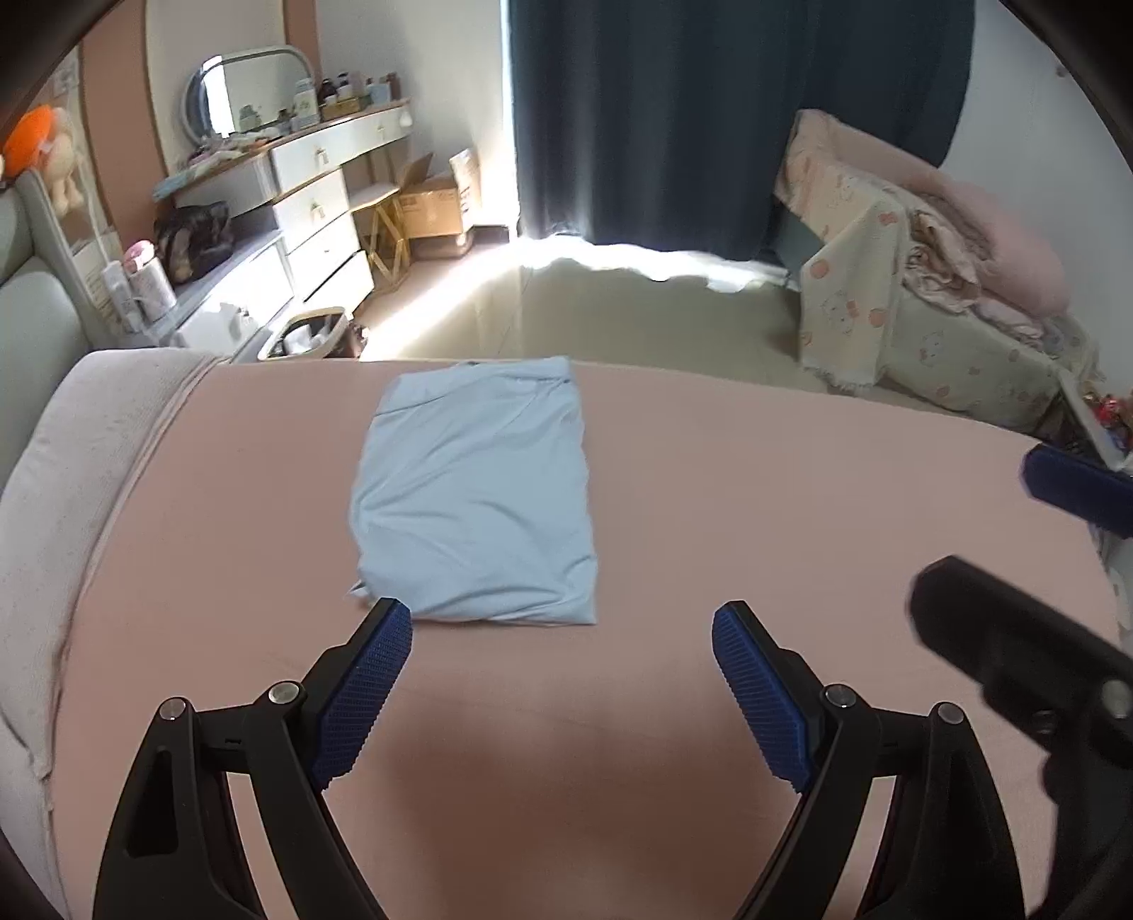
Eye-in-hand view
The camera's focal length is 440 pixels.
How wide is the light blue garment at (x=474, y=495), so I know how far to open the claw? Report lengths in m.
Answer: Probably around 0.173m.
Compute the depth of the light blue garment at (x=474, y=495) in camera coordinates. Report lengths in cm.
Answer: 29.3cm.
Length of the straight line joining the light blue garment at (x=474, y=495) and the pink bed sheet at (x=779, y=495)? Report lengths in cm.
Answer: Just about 26.0cm.
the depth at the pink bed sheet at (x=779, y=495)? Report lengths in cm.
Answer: 35.2cm or so.
